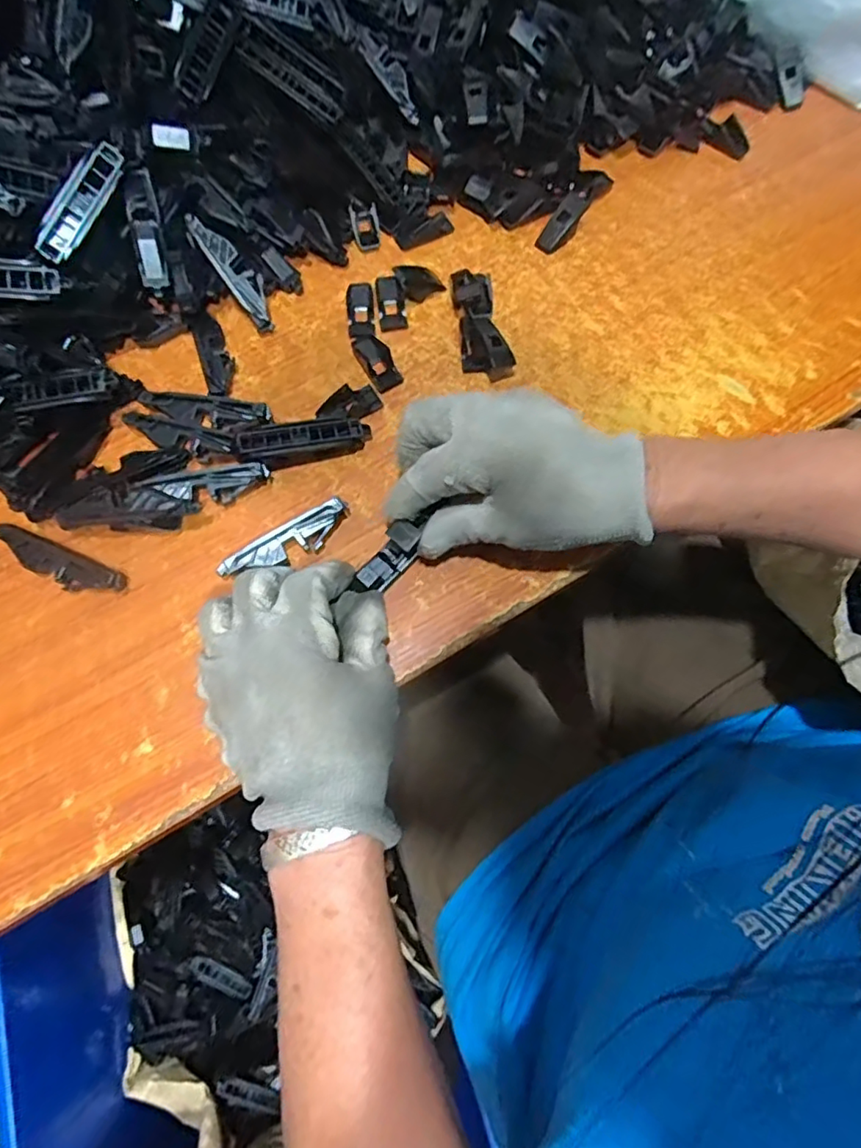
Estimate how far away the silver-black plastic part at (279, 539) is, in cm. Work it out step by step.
Edges: (220, 576), (349, 508)
Actual span: about 8.5 cm
Apparent span = sqrt((349 - 220)^2 + (576 - 508)^2) = 146 px
Focal length: about 590 px
Distance = focal length * actual span / apparent span = 590 * 8.5 / 146 = 34.3 cm
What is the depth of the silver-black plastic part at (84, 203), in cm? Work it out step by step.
Edges: (115, 147), (43, 258)
Actual span: about 7.8 cm
Apparent span = sqrt((115 - 43)^2 + (258 - 147)^2) = 132 px
Distance = focal length * actual span / apparent span = 590 * 7.8 / 132 = 34.9 cm
